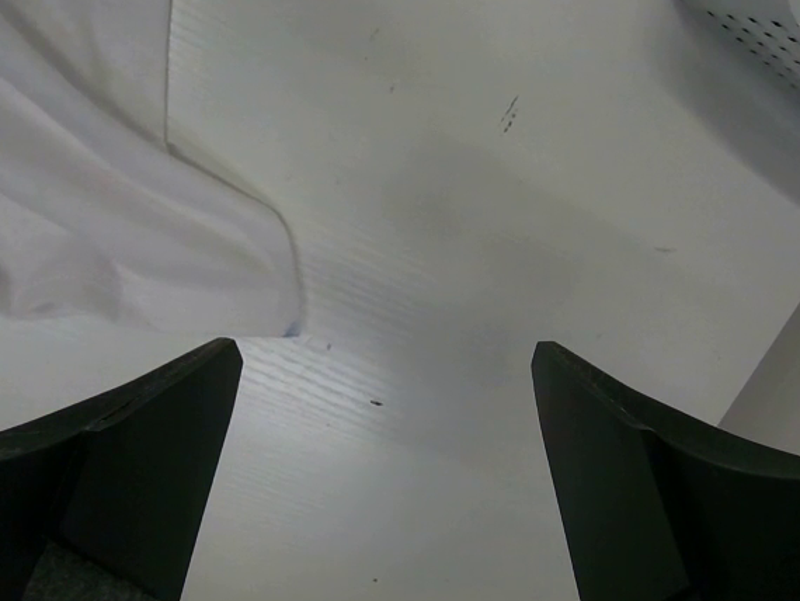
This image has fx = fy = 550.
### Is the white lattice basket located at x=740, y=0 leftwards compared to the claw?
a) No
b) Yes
a) No

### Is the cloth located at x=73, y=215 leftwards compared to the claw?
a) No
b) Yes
b) Yes

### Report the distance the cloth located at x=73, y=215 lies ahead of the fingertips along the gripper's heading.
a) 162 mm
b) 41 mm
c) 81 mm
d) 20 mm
c) 81 mm

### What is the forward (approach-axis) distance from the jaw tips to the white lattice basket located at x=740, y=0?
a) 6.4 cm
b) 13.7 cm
b) 13.7 cm

